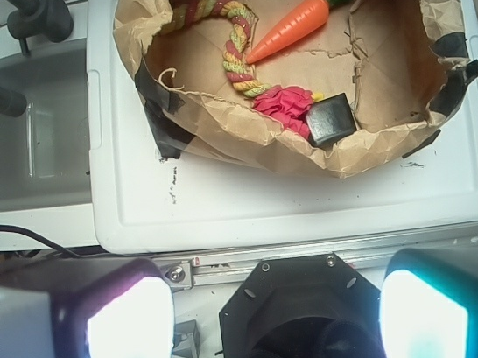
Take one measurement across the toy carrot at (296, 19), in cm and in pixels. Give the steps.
True size ≈ 2.5 cm
Endpoints: (291, 12), (307, 34)
Size in the image = √((307 − 291)² + (34 − 12)²) = 27 px
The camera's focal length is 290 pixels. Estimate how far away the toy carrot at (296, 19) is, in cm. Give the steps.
Distance = focal length × true size ÷ size in the image = 290 × 2.5 ÷ 27 = 26.9 cm
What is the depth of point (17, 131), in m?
0.297
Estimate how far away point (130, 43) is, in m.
0.183
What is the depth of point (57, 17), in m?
0.285
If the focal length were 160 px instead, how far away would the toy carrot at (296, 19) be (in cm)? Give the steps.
Distance = focal length × true size ÷ size in the image = 160 × 2.5 ÷ 27 = 14.8 cm
